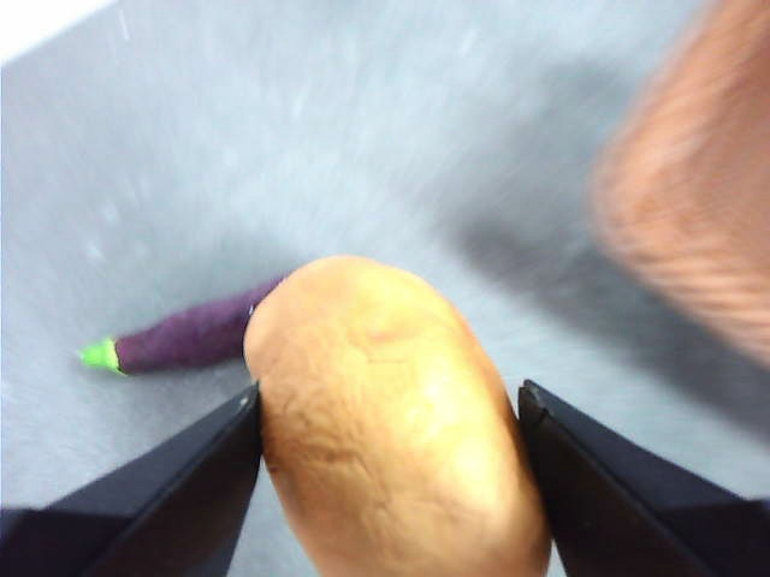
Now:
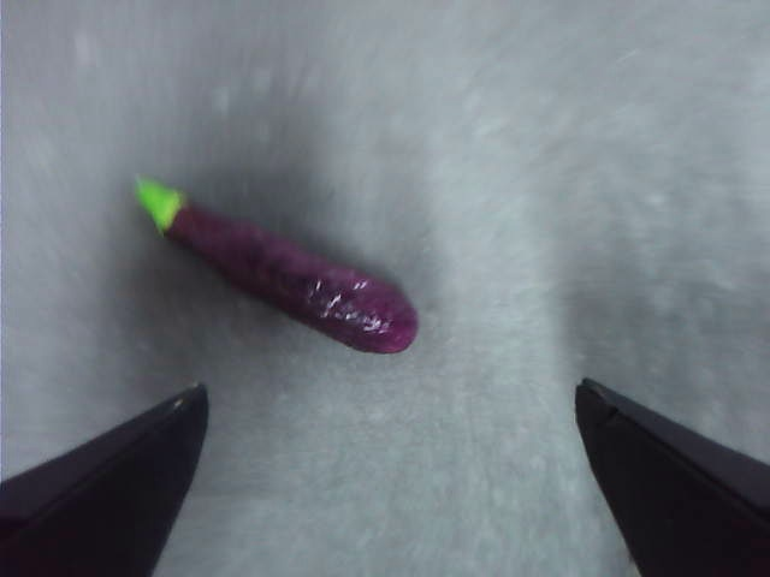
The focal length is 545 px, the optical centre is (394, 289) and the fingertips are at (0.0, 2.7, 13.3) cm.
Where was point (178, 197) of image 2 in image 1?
[111, 339]
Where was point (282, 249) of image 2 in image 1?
[205, 310]
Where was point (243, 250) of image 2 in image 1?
[181, 333]
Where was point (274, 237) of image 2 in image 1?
[199, 306]
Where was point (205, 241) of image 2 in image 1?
[148, 350]
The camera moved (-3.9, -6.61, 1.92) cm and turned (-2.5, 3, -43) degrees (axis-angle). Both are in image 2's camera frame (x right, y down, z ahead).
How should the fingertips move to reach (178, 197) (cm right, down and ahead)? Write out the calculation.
Match in image 1: (111, 339)
Lens distortion: small
Corrected for the turn = (111, 339) rotated by (2.5, -3, 43) degrees = (127, 95)
Shift in y = 95 - 197 = -102 px
Pixels from centre = 95 - 289 = -194 px
Depth = (focal length * move down - pixels from centre * move ahead) / shift = (545 * (-6.61) - (-194) * 1.92) / (-102) = (-3602.45 - (-372.48)) / (-102) = -3229.97 / (-102) = 31.7 cm
Right of the camera = (x - centre x) * depth / focal length = (178 - 394) * 31.7 / 545 = -12.6 cm
Down from the camera = (y - centre y) * depth / focal length = (197 - 289) * 31.7 / 545 = -5.4 cm
From the fingertips = (right, down, depth) - fingertips = (-12.6, -5.4, 31.7) - (0.0, 2.7, 13.3) = (-12.6, -8.1, 18.4) cm
Between the fingers? no
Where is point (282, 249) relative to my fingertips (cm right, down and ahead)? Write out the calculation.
Match in image 1: (205, 310)
Lens distortion: small
Corrected for the turn = (205, 310) rotated by (2.5, -3, 43) degrees = (220, 140)
Shift in y = 140 - 249 = -109 px
Pixels from centre = 140 - 289 = -149 px
Depth = (focal length * move down - pixels from centre * move ahead) / shift = (545 * (-6.61) - (-149) * 1.92) / (-109) = (-3602.45 - (-286.08)) / (-109) = -3316.37 / (-109) = 30.4 cm
Right of the camera = (x - centre x) * depth / focal length = (282 - 394) * 30.4 / 545 = -6.2 cm
Down from the camera = (y - centre y) * depth / focal length = (249 - 289) * 30.4 / 545 = -2.2 cm
From the fingertips = (right, down, depth) - fingertips = (-6.2, -2.2, 30.4) - (0.0, 2.7, 13.3) = (-6.2, -4.9, 17.1) cm
Between the fingers? no
